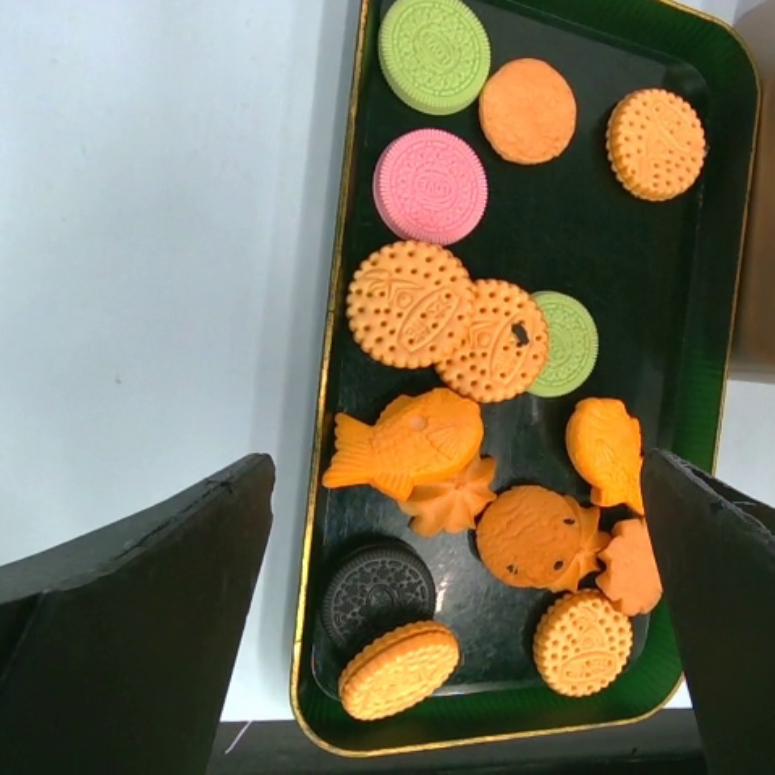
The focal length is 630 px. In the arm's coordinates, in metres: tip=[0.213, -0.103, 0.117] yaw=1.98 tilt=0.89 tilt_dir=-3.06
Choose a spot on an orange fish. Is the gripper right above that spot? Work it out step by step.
Orange fish: at (427, 436)
Where the gripper would land: (368, 426)
Offset right in the image ~ 0.020 m
Offset up in the image ~ -0.003 m
Image right, in the arm's axes = (cos(yaw), sin(yaw)) = (cos(1.98), sin(1.98)) = (-0.398, 0.917)
Image up, in the arm's axes = (-sin(yaw), cos(yaw)) = (-0.917, -0.398)
Move = offset right * image right + offset up * image up = 0.020 * (-0.398, 0.917) + (-0.003) * (-0.917, -0.398) = (-0.005, 0.020) m
Goal = tip + move = (0.213, -0.103) + (-0.005, 0.020) = (0.208, -0.083) m
Distance to move = sqrt((-0.005)**2 + 0.020**2) = 0.021 m
Lined up (within 0.02 m)? 0.021 >= 0.02, so no
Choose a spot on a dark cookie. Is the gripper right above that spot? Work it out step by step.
Dark cookie: at (381, 589)
Where the gripper would land: (368, 426)
Offset right in the image ~ 0.005 m
Offset up in the image ~ -0.064 m
Image right, in the arm's axes = (cos(yaw), sin(yaw)) = (cos(1.98), sin(1.98)) = (-0.398, 0.917)
Image up, in the arm's axes = (-sin(yaw), cos(yaw)) = (-0.917, -0.398)
Move = offset right * image right + offset up * image up = 0.005 * (-0.398, 0.917) + (-0.064) * (-0.917, -0.398) = (0.057, 0.030) m
Goal = tip + move = (0.213, -0.103) + (0.057, 0.030) = (0.270, -0.073) m
Distance to move = sqrt(0.057**2 + 0.030**2) = 0.064 m
Lined up (within 0.02 m)? 0.064 >= 0.02, so no
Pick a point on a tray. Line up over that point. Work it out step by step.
Tray: at (654, 269)
Where the gripper would land: (368, 426)
Offset right in the image ~ 0.138 m
Offset up in the image ~ 0.065 m
Image right, in the arm's axes = (cos(yaw), sin(yaw)) = (cos(1.98), sin(1.98)) = (-0.398, 0.917)
Image up, in the arm's axes = (-sin(yaw), cos(yaw)) = (-0.917, -0.398)
Move = offset right * image right + offset up * image up = 0.138 * (-0.398, 0.917) + 0.065 * (-0.917, -0.398) = (-0.115, 0.101) m
Goal = tip + move = (0.213, -0.103) + (-0.115, 0.101) = (0.098, -0.002) m
Distance to move = sqrt((-0.115)**2 + 0.101**2) = 0.153 m
Already lined up (within 0.02 m)? 0.153 >= 0.02, so no
